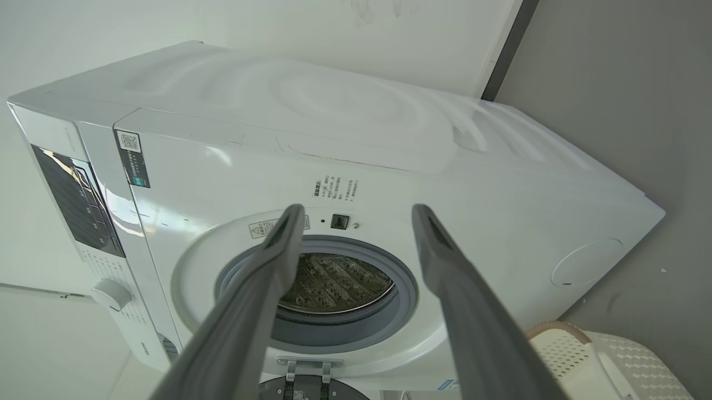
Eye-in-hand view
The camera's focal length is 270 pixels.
Input: Quick one: depth of the spot at [88, 319]?
[a] 1.116 m
[b] 2.353 m
Output: [a]
Input: In this image, which is closer: the spot at [362, 101] or the spot at [307, 206]?
[a] the spot at [307, 206]
[b] the spot at [362, 101]
Output: [a]
Input: Who's farther from the camera here, the spot at [376, 385] or the spot at [401, 260]?
[a] the spot at [401, 260]
[b] the spot at [376, 385]
Output: [b]
Input: Can you tell how far the spot at [109, 140] is from the camera?
[a] 0.272 m
[b] 0.596 m
Output: [a]
Input: What's the spatial distance between the spot at [109, 140] and the spot at [401, 260]?
[a] 0.568 m
[b] 0.387 m
Output: [b]
Input: How much distance separates the camera from the spot at [400, 191]?
[a] 0.323 m
[b] 0.188 m
[c] 0.554 m
[d] 0.952 m
Output: [a]
Input: In three-dimensional space, how far apart are the spot at [362, 101] and the spot at [376, 385]?
[a] 0.633 m
[b] 0.306 m
[c] 1.313 m
Output: [a]
